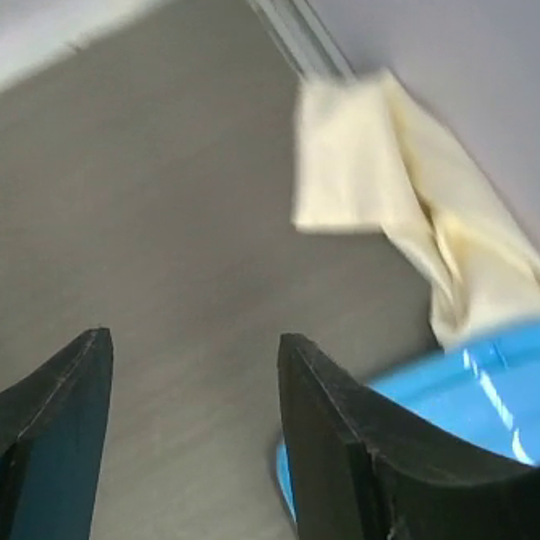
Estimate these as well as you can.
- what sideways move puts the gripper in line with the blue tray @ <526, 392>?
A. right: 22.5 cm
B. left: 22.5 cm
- A
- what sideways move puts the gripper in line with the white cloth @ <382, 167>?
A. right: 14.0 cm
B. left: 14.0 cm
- A
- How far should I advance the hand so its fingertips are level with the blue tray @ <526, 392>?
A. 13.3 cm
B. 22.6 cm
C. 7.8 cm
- A
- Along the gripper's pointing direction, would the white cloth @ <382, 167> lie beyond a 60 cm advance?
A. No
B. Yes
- A
